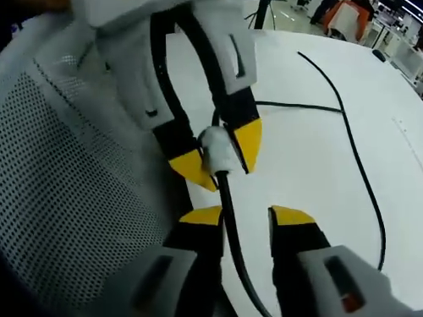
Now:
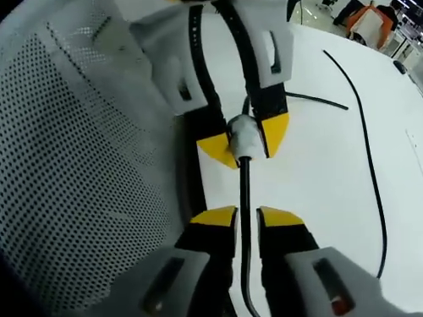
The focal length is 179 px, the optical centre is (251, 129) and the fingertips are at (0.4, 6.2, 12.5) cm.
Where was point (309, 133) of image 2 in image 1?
[289, 138]
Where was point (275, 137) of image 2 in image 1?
[251, 147]
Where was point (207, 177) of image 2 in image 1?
[193, 195]
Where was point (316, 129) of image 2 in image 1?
[297, 133]
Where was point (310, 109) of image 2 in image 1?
[290, 114]
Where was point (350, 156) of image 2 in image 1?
[334, 153]
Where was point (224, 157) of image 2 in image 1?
[201, 177]
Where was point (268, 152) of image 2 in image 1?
[246, 166]
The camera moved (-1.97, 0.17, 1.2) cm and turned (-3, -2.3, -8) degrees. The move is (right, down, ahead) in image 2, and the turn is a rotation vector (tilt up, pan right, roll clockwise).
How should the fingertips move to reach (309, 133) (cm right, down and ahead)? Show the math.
In image 1: (289, 138)
Lens distortion: too large to triangulate
Estimated depth: about 28.7 cm
Right of the camera: about 9.6 cm
Down from the camera: about 0.6 cm
From the fingertips = (right, down, depth) - fingertips = (9.6, 0.6, 28.7) - (0.4, 6.2, 12.5) = (9.2, -5.6, 16.2) cm
Between the fingers? no
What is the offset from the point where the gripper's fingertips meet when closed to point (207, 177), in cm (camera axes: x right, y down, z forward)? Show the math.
In image 1: (193, 195)
Lens distortion: too large to triangulate
Estimated depth: about 20.8 cm
Right of the camera: about -5.3 cm
Down from the camera: about 5.9 cm
From the fingertips = (right, down, depth) - fingertips = (-5.3, 5.9, 20.8) - (0.4, 6.2, 12.5) = (-5.7, -0.3, 8.3) cm
Between the fingers? no
